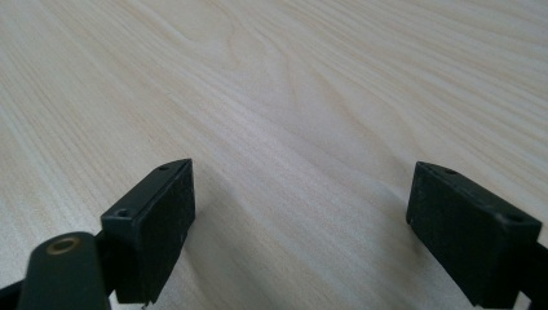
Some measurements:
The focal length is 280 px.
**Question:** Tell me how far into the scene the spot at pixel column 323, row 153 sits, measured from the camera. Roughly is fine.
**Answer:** 12 centimeters

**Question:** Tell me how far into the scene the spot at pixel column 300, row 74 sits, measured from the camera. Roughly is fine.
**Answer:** 14 centimeters

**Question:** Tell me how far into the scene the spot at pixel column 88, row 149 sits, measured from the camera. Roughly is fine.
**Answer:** 12 centimeters

